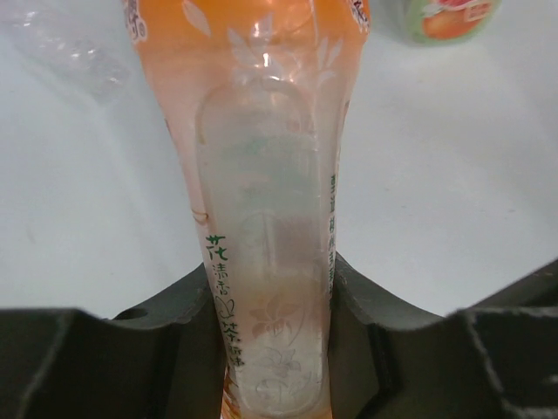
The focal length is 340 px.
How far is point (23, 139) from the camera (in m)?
0.433
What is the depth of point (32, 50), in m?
0.444
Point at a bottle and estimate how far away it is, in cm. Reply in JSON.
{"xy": [432, 22], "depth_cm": 30.9}
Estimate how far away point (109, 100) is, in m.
0.414
